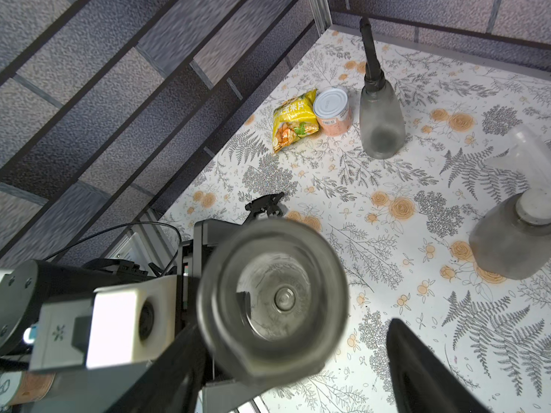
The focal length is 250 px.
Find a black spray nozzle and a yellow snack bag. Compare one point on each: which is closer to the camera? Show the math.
Black spray nozzle: at (373, 72), depth ≈ 36.6 cm
Yellow snack bag: at (293, 117), depth ≈ 57.0 cm
Comparison: 36.6 < 57.0
Answer: black spray nozzle
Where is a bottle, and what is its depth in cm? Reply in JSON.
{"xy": [380, 112], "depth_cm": 41.0}
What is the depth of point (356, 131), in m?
0.547
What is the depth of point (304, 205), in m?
0.518
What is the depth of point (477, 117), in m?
0.462
